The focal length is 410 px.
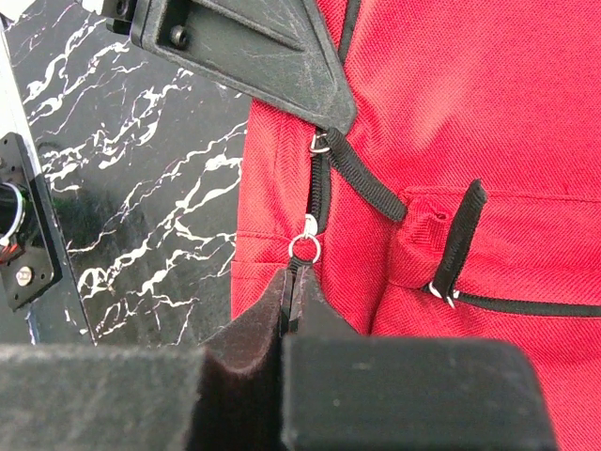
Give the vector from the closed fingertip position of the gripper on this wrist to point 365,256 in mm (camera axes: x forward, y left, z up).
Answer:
(29, -31, 5)

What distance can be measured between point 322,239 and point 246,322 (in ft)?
0.265

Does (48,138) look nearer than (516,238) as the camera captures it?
No

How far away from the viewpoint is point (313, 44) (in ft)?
0.497

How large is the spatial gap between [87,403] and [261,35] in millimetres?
148

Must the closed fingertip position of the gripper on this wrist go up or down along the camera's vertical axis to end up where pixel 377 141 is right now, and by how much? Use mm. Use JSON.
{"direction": "up", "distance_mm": 55}

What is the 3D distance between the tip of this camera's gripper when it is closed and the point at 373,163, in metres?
0.062

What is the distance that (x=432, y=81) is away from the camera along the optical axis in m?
0.170

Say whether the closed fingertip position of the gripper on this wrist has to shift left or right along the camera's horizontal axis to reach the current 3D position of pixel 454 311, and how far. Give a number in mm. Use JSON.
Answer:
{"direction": "right", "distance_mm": 69}

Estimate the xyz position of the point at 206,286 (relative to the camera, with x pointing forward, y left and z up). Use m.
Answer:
(0.341, 0.078, -0.050)

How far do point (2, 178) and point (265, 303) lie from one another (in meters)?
0.495

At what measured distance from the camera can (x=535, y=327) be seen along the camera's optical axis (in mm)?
163

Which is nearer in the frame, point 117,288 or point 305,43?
point 305,43

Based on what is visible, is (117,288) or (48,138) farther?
(48,138)

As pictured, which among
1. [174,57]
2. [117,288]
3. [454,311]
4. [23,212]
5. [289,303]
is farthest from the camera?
[23,212]

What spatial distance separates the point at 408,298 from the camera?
185 millimetres

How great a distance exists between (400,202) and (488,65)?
6.9 cm

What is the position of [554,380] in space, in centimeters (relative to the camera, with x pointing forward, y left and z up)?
(16.3, -10.6, -6.4)

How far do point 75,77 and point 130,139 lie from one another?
126 mm

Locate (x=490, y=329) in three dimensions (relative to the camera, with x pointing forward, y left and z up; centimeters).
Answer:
(16.8, -8.0, -4.4)

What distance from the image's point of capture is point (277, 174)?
0.167 m

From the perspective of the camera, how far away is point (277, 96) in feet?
0.522

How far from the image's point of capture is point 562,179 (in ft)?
0.538

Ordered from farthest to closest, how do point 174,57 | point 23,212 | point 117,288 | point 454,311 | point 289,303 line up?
1. point 23,212
2. point 117,288
3. point 454,311
4. point 174,57
5. point 289,303

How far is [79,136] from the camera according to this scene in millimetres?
438

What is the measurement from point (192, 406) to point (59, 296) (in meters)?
0.447

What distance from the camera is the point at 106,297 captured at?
382 mm
